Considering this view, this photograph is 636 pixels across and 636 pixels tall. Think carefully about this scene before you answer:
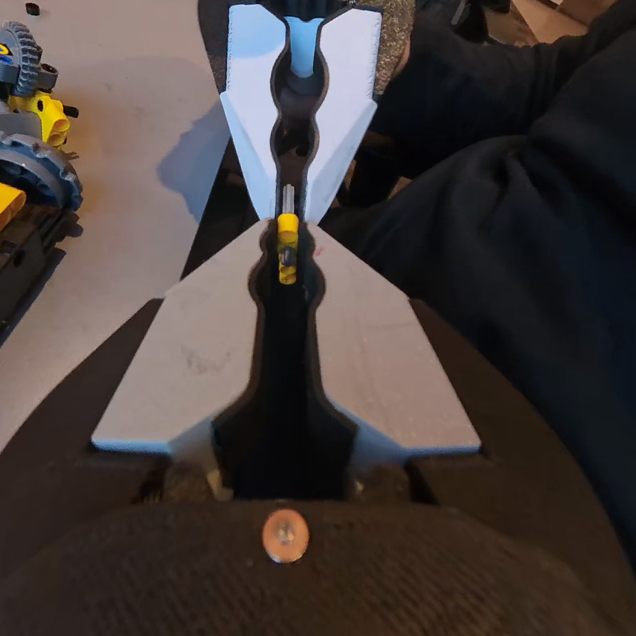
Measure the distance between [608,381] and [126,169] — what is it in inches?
8.62

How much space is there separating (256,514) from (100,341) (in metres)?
0.123

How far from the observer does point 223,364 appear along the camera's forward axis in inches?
3.11

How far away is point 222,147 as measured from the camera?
0.747 ft

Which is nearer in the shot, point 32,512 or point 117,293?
point 32,512

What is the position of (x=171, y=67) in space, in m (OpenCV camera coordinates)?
(-0.102, -0.173, 0.241)

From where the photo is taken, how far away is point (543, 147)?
0.195 m

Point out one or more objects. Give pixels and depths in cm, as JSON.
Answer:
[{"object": "axle", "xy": [288, 199], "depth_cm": 14.5}, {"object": "small yellow connector", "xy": [287, 244], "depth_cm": 13.6}]

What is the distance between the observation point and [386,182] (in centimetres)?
41.6

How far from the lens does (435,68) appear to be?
0.890 ft

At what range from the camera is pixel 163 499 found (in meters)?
0.061

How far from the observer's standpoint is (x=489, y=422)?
7.3 centimetres

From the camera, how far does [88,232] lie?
0.546 ft

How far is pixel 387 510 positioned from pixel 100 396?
0.172 feet

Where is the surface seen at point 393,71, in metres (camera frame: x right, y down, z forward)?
(0.030, -0.102, 0.151)

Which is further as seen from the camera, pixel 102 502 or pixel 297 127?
pixel 297 127

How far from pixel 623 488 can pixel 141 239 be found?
7.65 inches
